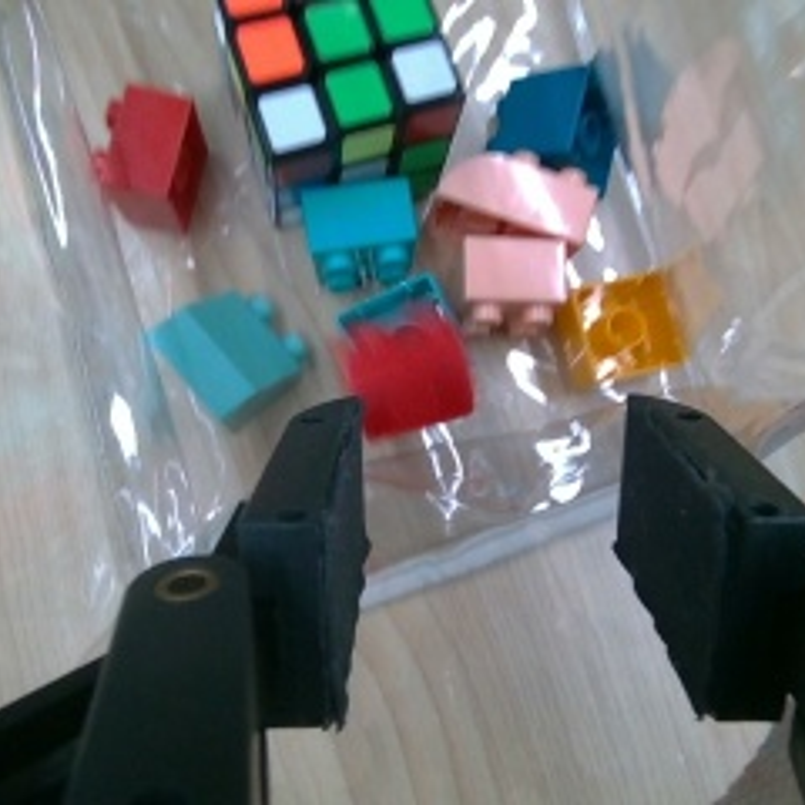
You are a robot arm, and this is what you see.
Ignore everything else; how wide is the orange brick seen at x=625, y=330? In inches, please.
approximately 1.6 inches
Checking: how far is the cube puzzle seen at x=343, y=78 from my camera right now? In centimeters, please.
approximately 18.7 centimeters
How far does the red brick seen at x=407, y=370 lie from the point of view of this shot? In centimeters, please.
approximately 20.3 centimeters
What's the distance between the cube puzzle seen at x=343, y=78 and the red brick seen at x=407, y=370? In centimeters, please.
approximately 7.8 centimeters
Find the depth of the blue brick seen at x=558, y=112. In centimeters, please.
approximately 22.9 centimeters
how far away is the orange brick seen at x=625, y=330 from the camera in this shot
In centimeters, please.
approximately 23.3 centimeters
